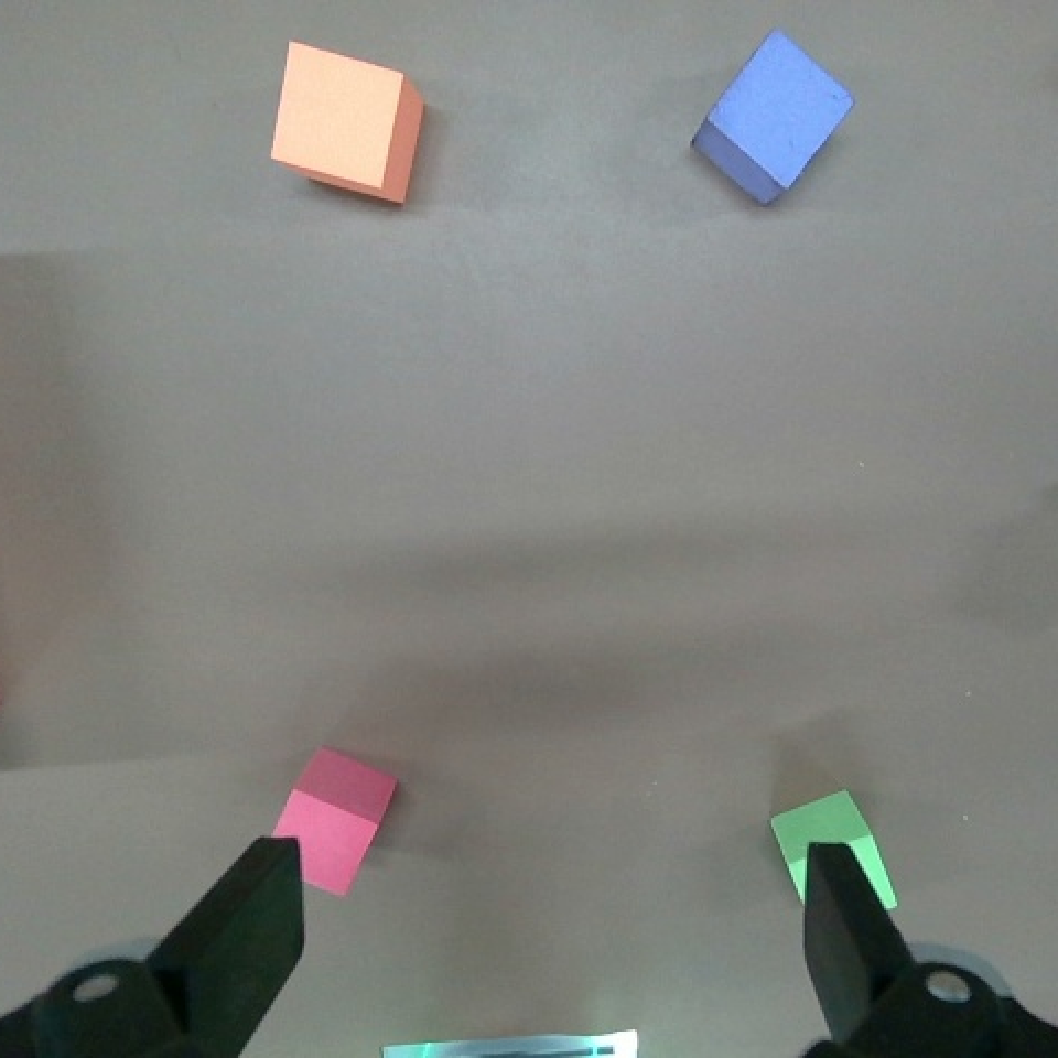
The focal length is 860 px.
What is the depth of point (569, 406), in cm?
54.7
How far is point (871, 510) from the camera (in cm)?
57.2
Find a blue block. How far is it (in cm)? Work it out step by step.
Position in the image: (783, 104)
Edges: (730, 86), (816, 152)
Size in pixels = √((816 − 730)² + (152 − 86)²) = 108 px
Actual size ≈ 5.8 cm
Depth = focal length × actual size / size in pixels = 860 × 5.8 / 108 = 46.2 cm
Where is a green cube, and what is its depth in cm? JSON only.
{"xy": [832, 821], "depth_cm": 59.1}
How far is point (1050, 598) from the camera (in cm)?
59.3
